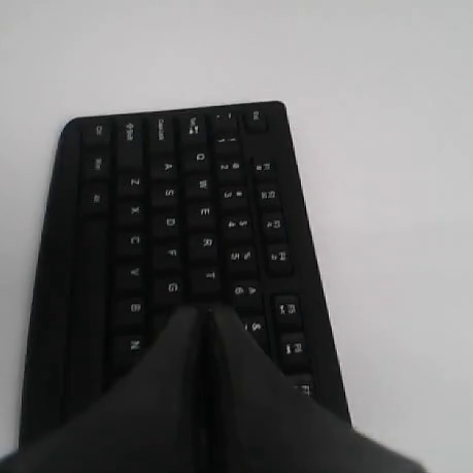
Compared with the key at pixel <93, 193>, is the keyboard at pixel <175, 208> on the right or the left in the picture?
right
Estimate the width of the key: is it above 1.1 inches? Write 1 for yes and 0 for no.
0
